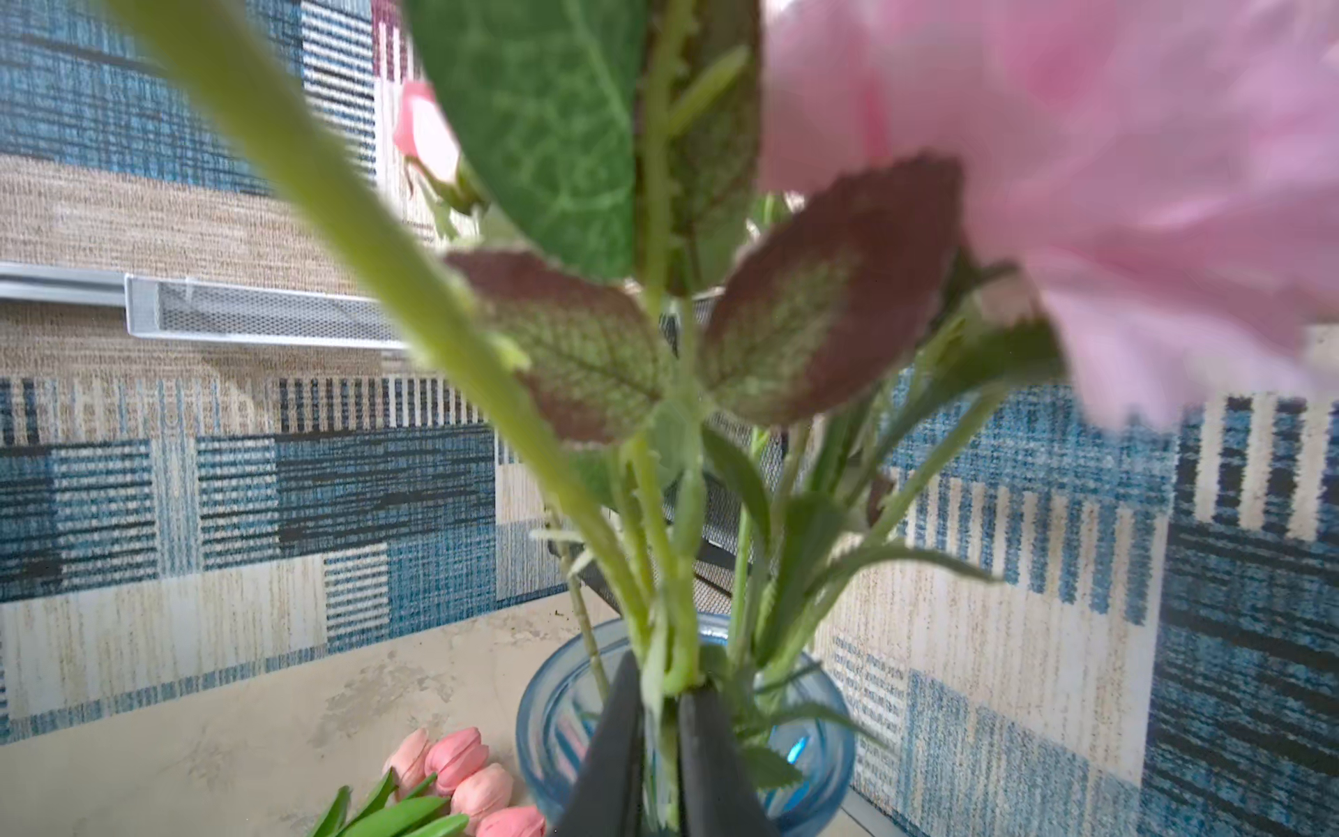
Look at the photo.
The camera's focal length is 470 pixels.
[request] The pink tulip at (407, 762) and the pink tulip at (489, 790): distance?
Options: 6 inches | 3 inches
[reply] 3 inches
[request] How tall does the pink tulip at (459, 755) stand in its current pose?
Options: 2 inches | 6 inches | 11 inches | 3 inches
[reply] 2 inches
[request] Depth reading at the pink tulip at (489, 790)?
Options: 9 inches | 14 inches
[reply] 14 inches
